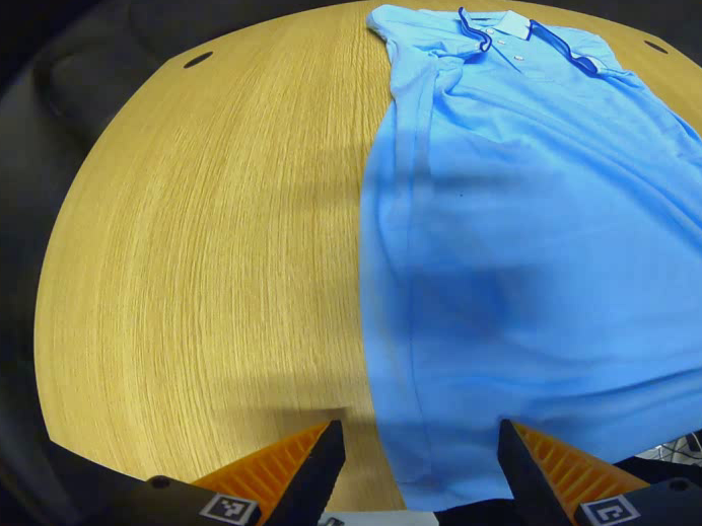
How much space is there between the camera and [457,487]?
4.73 inches

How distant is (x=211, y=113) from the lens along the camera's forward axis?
0.290 m

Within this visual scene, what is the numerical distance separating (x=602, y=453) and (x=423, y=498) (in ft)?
0.331

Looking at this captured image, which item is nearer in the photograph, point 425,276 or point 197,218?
point 425,276

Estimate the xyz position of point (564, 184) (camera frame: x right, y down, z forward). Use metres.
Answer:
(0.127, -0.059, 0.163)

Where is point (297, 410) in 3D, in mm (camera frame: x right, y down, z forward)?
(-32, 87, 154)

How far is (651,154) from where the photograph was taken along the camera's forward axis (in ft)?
0.515

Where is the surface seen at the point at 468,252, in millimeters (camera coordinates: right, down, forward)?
(61, -7, 161)

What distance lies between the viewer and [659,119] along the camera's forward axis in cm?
16.9

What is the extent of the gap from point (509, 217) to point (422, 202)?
1.99 inches

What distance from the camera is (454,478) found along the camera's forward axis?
4.81 inches

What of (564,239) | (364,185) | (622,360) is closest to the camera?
(622,360)

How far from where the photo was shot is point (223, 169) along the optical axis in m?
0.239

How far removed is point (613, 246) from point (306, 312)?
0.181 meters

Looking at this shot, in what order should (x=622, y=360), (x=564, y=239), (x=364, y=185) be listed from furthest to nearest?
(x=364, y=185)
(x=564, y=239)
(x=622, y=360)

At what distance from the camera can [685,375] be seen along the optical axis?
0.099 metres

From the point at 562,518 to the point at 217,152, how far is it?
32.9 centimetres

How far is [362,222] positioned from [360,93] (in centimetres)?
15.1

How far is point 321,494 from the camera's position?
102 mm

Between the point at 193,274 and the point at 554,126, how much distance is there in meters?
0.278

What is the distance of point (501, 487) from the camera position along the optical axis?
0.115 metres

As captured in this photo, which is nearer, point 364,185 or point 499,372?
point 499,372

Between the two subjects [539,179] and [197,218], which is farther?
[197,218]
